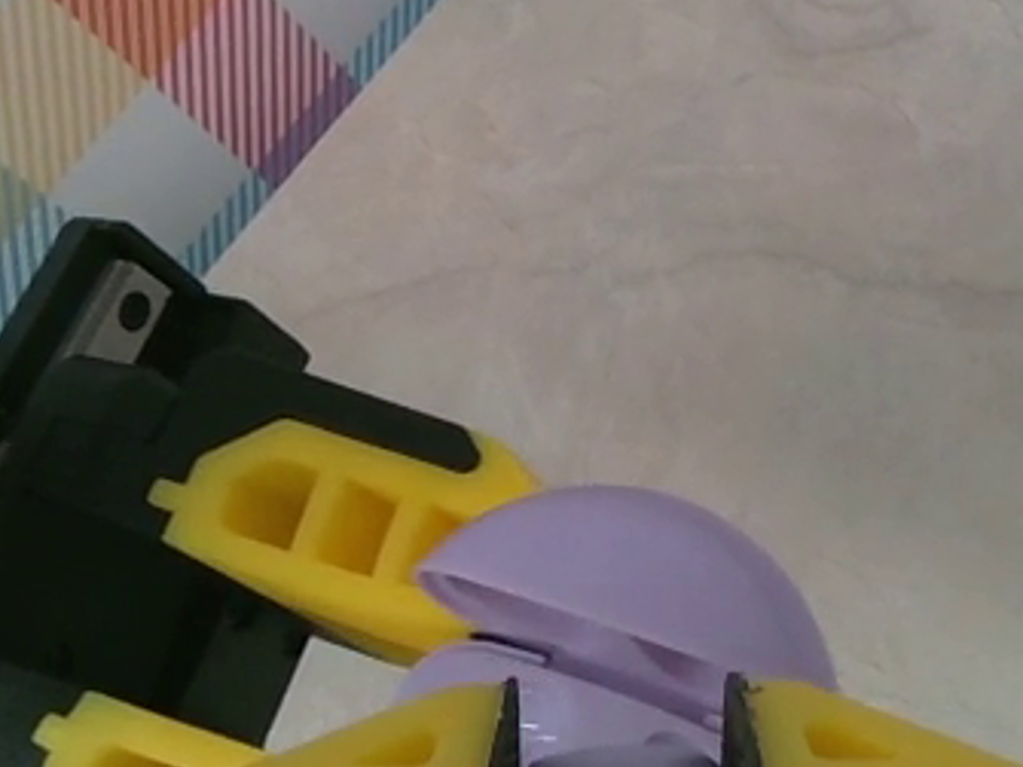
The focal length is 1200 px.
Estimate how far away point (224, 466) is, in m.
0.146
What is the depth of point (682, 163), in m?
0.530
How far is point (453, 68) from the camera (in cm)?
67.2
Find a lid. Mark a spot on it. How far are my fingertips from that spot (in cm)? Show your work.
Where the fingertips would meet: at (621, 747), depth ≈ 9.3 cm
Lid: at (633, 588), depth ≈ 11.7 cm
Ahead = object depth - fingertip depth = 11.7 - 9.3 = 2.4 cm
Right of the fingertips ≈ 0.2 cm
Down from the fingertips ≈ -0.6 cm
Straight-line distance = √(ahead² + right² + down²) = √(2.4² + 0.2² + (-0.6)²) = 2.5 cm
